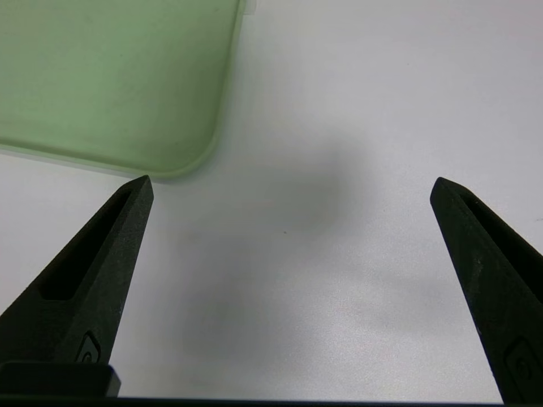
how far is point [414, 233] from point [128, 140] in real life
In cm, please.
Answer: 18.2cm.
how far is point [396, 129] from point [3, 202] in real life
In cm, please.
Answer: 25.2cm.
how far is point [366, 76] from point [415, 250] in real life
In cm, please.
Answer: 10.7cm.
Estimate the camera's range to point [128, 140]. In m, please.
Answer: 0.227m.
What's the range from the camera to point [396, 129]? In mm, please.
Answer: 219mm.
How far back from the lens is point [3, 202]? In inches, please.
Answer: 9.1in.
